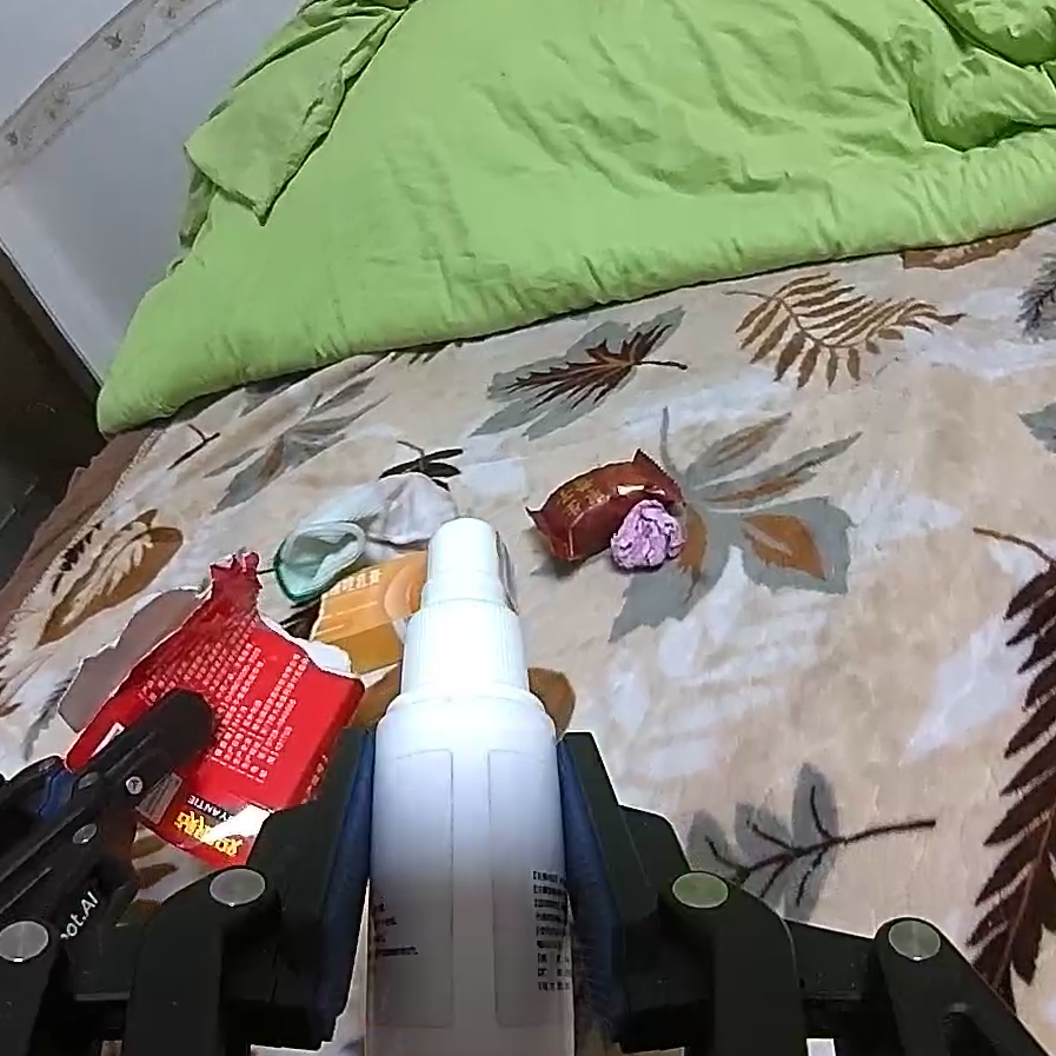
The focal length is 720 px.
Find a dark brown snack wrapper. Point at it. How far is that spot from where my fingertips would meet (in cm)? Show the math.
Where the fingertips would meet: pixel (465, 762), depth: about 12.9 cm
Dark brown snack wrapper: pixel (579, 517), depth: about 33.7 cm
Ahead = object depth - fingertip depth = 33.7 - 12.9 = 20.8 cm
Right of the fingertips: about 5.5 cm
Down from the fingertips: about -5.8 cm
Straight-line distance = sqrt(ahead^2 + right^2 + down^2) = sqrt(20.8^2 + 5.5^2 + (-5.8)^2) = 22.3 cm
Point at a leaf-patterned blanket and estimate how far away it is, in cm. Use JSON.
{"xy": [1024, 633], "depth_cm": 20.7}
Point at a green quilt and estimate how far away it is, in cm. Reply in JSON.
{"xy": [710, 65], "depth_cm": 50.3}
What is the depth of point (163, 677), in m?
0.201
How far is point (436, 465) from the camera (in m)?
0.472
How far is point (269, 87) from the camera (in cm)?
66.4
